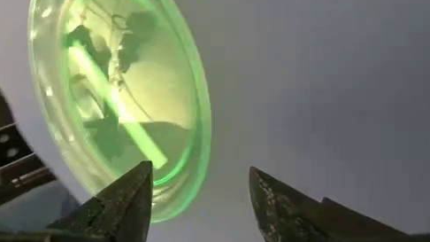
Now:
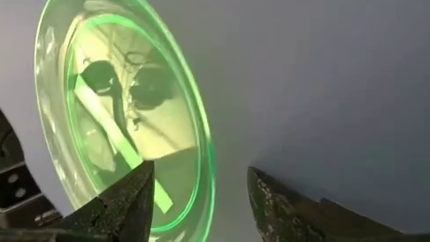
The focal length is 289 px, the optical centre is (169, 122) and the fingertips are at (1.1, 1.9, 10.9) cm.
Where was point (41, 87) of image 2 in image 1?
[36, 51]
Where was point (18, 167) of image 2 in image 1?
[8, 127]
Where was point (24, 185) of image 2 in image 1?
[15, 145]
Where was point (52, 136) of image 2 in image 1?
[48, 99]
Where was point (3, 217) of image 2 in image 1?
out of view
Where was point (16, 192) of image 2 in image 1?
[8, 152]
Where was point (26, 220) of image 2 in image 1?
[18, 176]
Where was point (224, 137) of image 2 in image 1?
[221, 108]
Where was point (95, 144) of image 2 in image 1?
[88, 105]
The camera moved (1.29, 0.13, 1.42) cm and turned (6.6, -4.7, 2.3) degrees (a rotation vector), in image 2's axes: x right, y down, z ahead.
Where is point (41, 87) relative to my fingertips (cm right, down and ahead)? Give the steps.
Same point in image 1: (36, 51)
Lens distortion: small
With the camera's turn undone = (36, 51) rotated by (-6.6, 4.7, -2.3) degrees = (64, 92)
Parallax in x = 64 - 41 = 23 px
Pixels from centre = 64 - 169 = -105 px
Depth = (focal length * move right - pixels from centre * move ahead) / parallax = (289 * 1.29 - (-105) * 1.42) / 23 = (372.81 - (-149.1)) / 23 = 521.91 / 23 = 22.7 cm
Right of the camera = (x - centre x) * depth / focal length = (41 - 169) * 22.7 / 289 = -10.1 cm
Down from the camera = (y - centre y) * depth / focal length = (87 - 122) * 22.7 / 289 = -2.7 cm
From the fingertips = (right, down, depth) - fingertips = (-10.1, -2.7, 22.7) - (1.1, 1.9, 10.9) = (-11.2, -4.6, 11.8) cm
Would closing now pinch that exact spot? no
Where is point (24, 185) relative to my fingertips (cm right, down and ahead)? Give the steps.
Same point in image 1: (15, 145)
Lens distortion: small
With the camera's turn undone = (15, 145) rotated by (-6.6, 4.7, -2.3) degrees = (44, 183)
Parallax in x = 44 - 24 = 20 px
Pixels from centre = 44 - 169 = -125 px
Depth = (focal length * move right - pixels from centre * move ahead) / parallax = (289 * 1.29 - (-125) * 1.42) / 20 = (372.81 - (-177.5)) / 20 = 550.31 / 20 = 27.5 cm
Right of the camera ~ -13.9 cm
Down from the camera ~ 6.1 cm
From the fingertips = (right, down, depth) - fingertips = (-13.9, 6.1, 27.5) - (1.1, 1.9, 10.9) = (-15.0, 4.2, 16.6) cm
Would closing now pinch that exact spot? no
